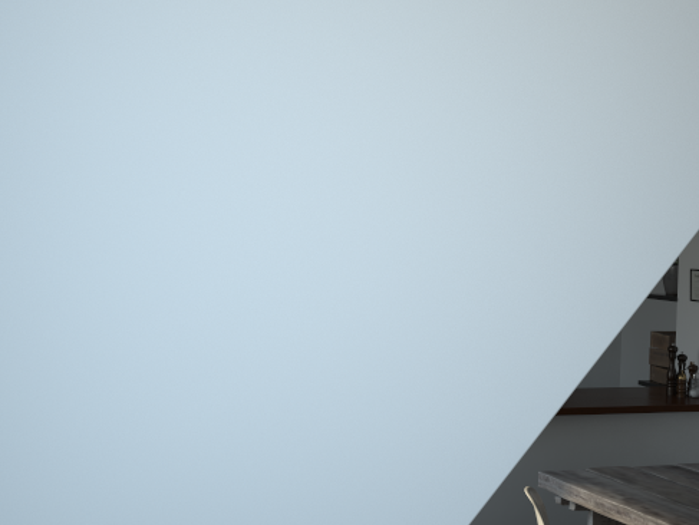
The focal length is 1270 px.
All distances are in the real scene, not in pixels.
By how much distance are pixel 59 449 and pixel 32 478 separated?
3cm

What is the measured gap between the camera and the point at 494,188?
1200 mm

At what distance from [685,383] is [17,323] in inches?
240

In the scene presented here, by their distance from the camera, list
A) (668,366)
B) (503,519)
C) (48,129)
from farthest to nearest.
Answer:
1. (668,366)
2. (503,519)
3. (48,129)

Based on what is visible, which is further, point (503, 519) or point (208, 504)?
point (503, 519)

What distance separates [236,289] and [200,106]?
16 centimetres

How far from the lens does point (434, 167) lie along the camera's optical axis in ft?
3.87

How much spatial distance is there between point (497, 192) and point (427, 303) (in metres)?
0.13

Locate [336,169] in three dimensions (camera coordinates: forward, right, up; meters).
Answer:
(1.15, -0.01, 0.08)

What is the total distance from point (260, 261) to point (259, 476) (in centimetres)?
19

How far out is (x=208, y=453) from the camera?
112 centimetres

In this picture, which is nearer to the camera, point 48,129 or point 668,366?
point 48,129

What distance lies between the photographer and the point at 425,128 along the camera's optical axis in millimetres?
1175

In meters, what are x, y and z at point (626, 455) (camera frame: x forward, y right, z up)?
(6.41, 1.41, -0.98)

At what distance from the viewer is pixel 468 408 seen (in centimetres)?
120

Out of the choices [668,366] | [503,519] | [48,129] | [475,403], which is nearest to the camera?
[48,129]

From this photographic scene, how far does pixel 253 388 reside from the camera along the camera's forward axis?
1.13 m

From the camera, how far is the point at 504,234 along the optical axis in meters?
1.21

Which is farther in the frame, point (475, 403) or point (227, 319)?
point (475, 403)

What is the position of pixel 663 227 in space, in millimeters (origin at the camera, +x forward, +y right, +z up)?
(1262, 317, 35)

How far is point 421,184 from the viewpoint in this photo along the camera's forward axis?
3.86 ft

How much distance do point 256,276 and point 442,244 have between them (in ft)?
0.58

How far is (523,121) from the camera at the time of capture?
1207mm
